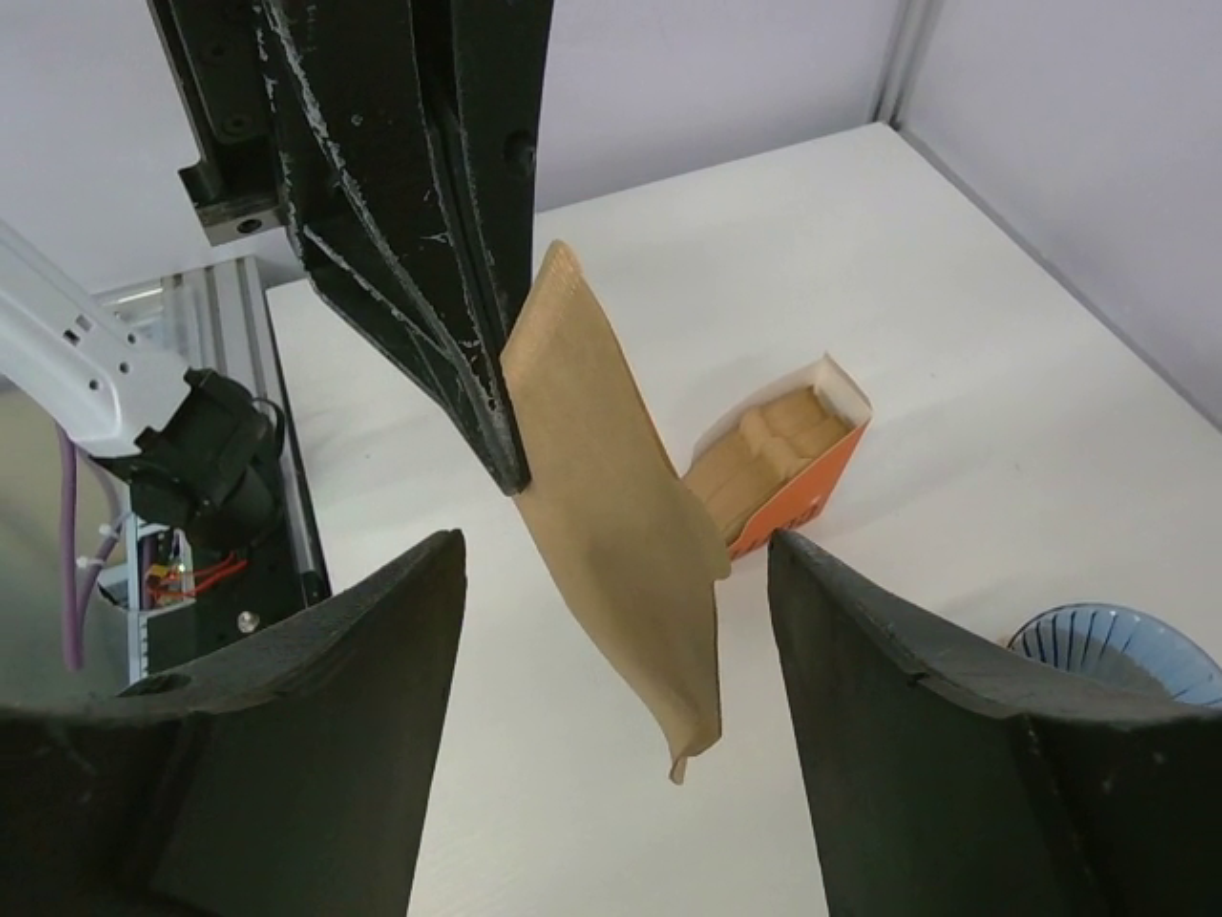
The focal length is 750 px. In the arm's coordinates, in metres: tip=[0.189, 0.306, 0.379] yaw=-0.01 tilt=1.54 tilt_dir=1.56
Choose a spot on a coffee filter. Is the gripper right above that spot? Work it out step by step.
Coffee filter: at (621, 516)
Spot straight below the gripper: (613, 547)
Gap right in the picture ≈ 0.001 m
Gap up in the picture ≈ 0.003 m
Picture right, in the arm's axes = (cos(yaw), sin(yaw)) = (cos(-0.01), sin(-0.01)) = (1.000, -0.010)
Picture up, in the arm's axes = (-sin(yaw), cos(yaw)) = (0.010, 1.000)
Move = gap right × picture right + gap up × picture up = 0.001 × (1.000, -0.010) + 0.003 × (0.010, 1.000) = (0.001, 0.003) m
New position = tip + move = (0.189, 0.306) + (0.001, 0.003) = (0.190, 0.309) m
Distance to move = √(0.001² + 0.003²) = 0.003 m
Lined up (within 0.02 m)? 0.003 < 0.02, so yes
